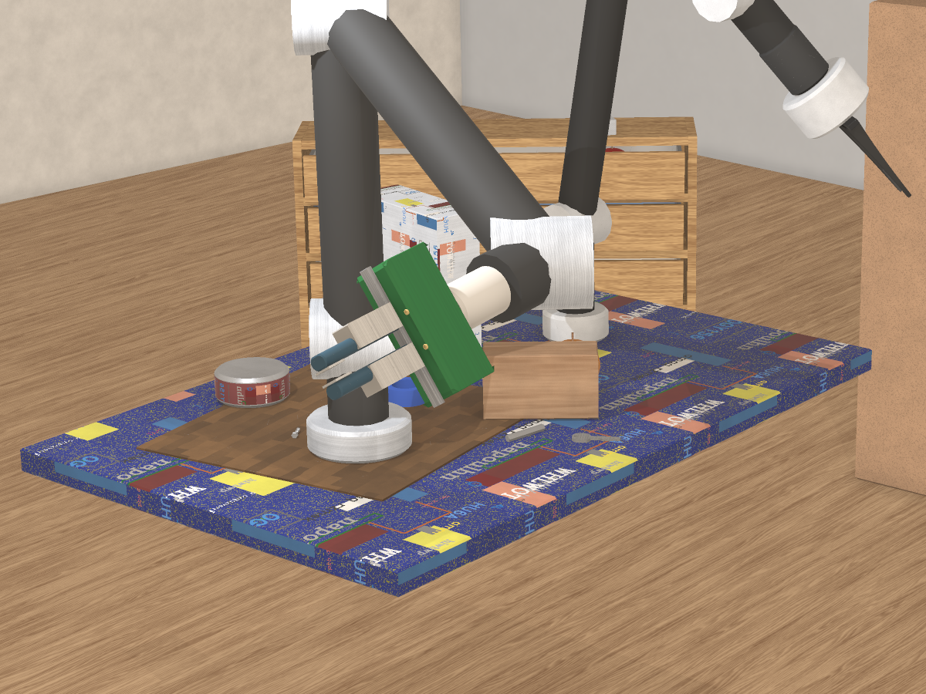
What's the depth to the block at (541,380)?
a. 12.5 feet b. 8.6 feet c. 26.3 feet d. 18.1 feet
b
What's the depth to the spot at pixel (284,659)?
a. 43.5 feet b. 6.3 feet c. 11.9 feet d. 22.8 feet
c
What's the depth to the key at (589,437)?
a. 16.2 feet b. 8.4 feet c. 4.4 feet
b
What's the depth to the can at (251,382)?
a. 8.8 feet b. 5.5 feet
a
What's the depth to the spot at pixel (443,648)?
a. 22.6 feet b. 12.0 feet
b
What's the depth to the spot at pixel (483,126)?
a. 3.2 feet b. 6.9 feet c. 15.0 feet
c
